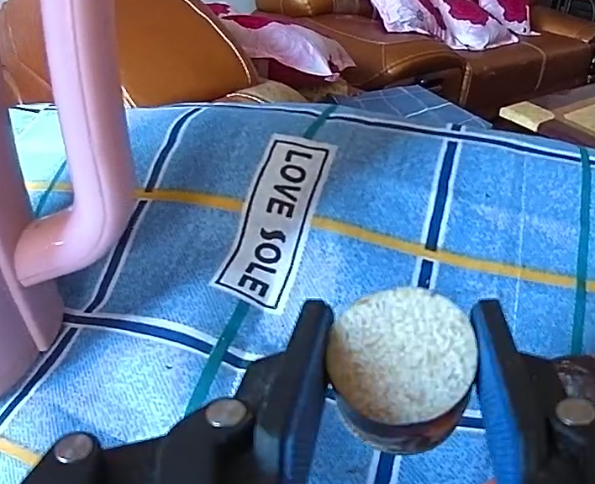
Is the point at column 326, row 121 nearer the camera than the point at column 34, row 316, or is it the reverse?
the point at column 34, row 316
How far back from the lens is the point at column 298, row 235 in mm?
253 mm
Depth estimate for the point at column 280, row 230, please. [mm]
258 mm
ok so the point at column 227, row 314 and the point at column 154, row 163, which one is further away from the camera in this shot
the point at column 154, row 163
Calculate the distance from the point at column 34, row 316 to the point at column 298, row 235. [mm]
134 mm
distance from the point at column 39, row 65 to the point at column 280, row 230 in mm?
1103 mm
i need the depth for the point at column 39, row 65
[mm]
1075 mm
Not the pixel distance, the real one: how far is the point at column 227, row 314 from the point at column 154, row 163 in mm?
107 mm
